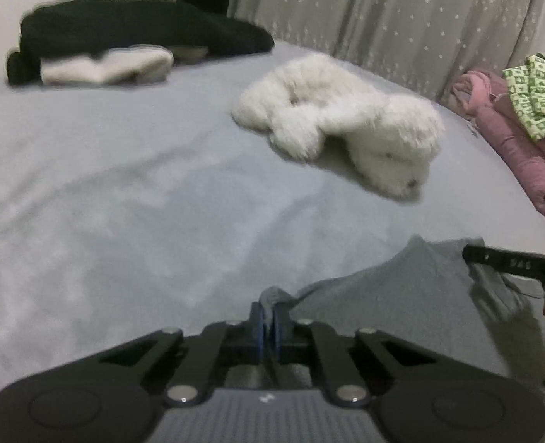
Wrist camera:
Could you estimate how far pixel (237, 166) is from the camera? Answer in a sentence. In this image, the depth of pixel (237, 166) is roughly 27.8 cm.
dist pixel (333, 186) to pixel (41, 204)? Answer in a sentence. The distance from pixel (333, 186) to pixel (41, 204) is 27.5 cm.
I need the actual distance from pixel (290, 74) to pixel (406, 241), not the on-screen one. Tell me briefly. Straight-line distance, pixel (290, 74) to pixel (406, 241): 27.4 cm.
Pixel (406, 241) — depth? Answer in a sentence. The estimated depth of pixel (406, 241) from the camera is 26.3 cm.
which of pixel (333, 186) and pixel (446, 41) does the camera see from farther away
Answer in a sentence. Comparing how far pixel (333, 186) and pixel (446, 41) are from the camera, the farther is pixel (446, 41).
